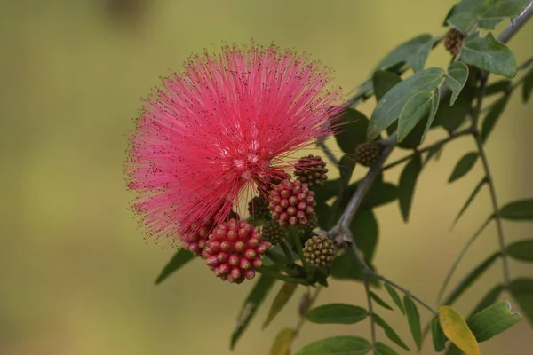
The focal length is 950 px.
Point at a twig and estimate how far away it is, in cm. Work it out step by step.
Pixel: (427, 148)
Edges: (381, 169), (469, 129)
Size in pixels = √((469 - 381)² + (169 - 129)²) = 97 px
Real size ≈ 3.2 cm
Distance from the camera = focal length · real size / size in pixels = 950 · 3.2 / 97 = 31.3 cm
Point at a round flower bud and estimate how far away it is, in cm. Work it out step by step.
Pixel: (234, 250)
Edges: (217, 276), (251, 226)
Size in pixels = √((251 - 217)² + (276 - 226)²) = 60 px
Real size ≈ 1.7 cm
Distance from the camera = focal length · real size / size in pixels = 950 · 1.7 / 60 = 26.9 cm
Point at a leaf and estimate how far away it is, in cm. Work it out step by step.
Pixel: (401, 98)
Edges: (367, 130), (439, 67)
Size in pixels = √((439 - 367)² + (130 - 67)²) = 96 px
Real size ≈ 2.9 cm
Distance from the camera = focal length · real size / size in pixels = 950 · 2.9 / 96 = 28.7 cm
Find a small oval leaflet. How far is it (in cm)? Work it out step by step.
Pixel: (337, 314)
Edges: (306, 315), (367, 313)
Size in pixels = √((367 - 306)² + (315 - 313)²) = 61 px
Real size ≈ 2.0 cm
Distance from the camera = focal length · real size / size in pixels = 950 · 2.0 / 61 = 31.1 cm
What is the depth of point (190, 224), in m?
0.283
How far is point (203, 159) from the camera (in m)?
0.284
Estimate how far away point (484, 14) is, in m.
0.298
